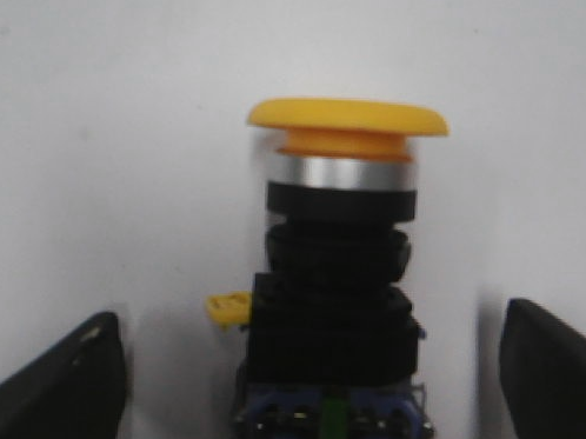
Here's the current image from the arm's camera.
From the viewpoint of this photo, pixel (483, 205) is 13.8cm away.
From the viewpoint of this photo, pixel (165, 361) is 13.6cm away.
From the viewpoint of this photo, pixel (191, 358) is 13.6cm away.
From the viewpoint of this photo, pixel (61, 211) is 13.2cm away.
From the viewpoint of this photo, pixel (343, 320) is 10.4cm away.
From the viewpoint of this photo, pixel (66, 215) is 13.2cm away.
